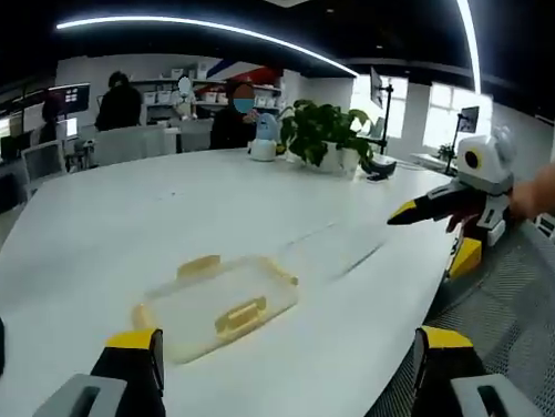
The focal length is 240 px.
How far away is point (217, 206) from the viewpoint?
0.511 metres

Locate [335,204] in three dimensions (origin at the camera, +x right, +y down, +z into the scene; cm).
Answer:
(14.6, -1.1, 58.7)

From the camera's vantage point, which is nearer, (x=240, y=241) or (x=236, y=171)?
(x=240, y=241)

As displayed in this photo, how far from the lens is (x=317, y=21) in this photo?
352.1 cm

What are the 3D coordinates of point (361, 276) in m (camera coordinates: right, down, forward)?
(0.122, 0.099, 0.316)

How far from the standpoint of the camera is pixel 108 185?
0.611 m

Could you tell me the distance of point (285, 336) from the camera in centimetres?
21.5

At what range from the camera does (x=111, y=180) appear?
66.7 centimetres

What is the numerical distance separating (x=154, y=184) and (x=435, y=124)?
219.09 inches

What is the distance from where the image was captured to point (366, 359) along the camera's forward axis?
0.185 m

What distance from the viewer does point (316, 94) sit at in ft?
20.662

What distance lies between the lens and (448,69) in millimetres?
3459

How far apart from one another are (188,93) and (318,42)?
307.5 centimetres

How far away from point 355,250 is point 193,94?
5.117 m

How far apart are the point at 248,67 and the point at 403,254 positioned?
19.640ft

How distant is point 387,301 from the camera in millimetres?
268

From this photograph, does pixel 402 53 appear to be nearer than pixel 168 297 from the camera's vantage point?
No

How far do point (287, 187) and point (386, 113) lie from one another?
202.6 cm

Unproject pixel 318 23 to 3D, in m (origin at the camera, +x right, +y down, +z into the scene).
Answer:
(0.712, -3.736, 3.589)

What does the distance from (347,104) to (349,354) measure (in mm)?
6597

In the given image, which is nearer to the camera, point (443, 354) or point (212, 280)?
point (443, 354)

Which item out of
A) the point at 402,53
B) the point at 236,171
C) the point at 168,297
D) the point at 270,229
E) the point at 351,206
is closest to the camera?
the point at 168,297

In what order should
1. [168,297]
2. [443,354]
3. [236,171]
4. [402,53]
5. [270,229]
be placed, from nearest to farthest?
[443,354], [168,297], [270,229], [236,171], [402,53]
